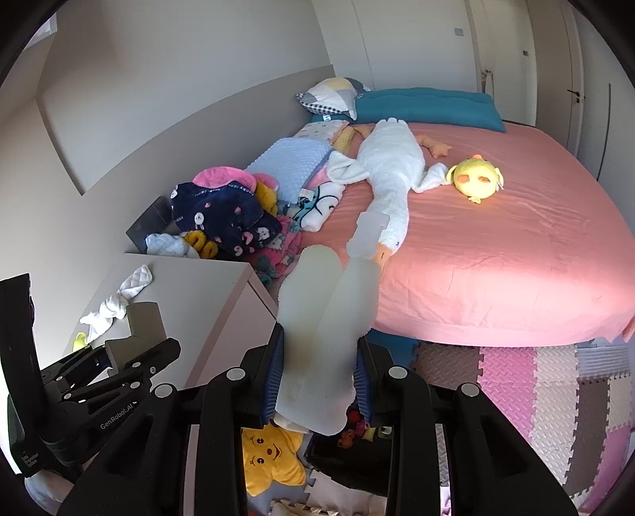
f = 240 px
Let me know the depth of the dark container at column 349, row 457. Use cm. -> 66.4 cm.
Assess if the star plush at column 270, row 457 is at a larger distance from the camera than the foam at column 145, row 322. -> Yes.
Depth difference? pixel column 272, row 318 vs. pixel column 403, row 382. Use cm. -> 36.9 cm.
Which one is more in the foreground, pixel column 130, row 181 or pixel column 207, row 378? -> Pixel column 207, row 378.
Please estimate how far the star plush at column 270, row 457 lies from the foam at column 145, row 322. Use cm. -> 81.7 cm.
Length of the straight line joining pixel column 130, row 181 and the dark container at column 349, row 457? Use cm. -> 114.5 cm.
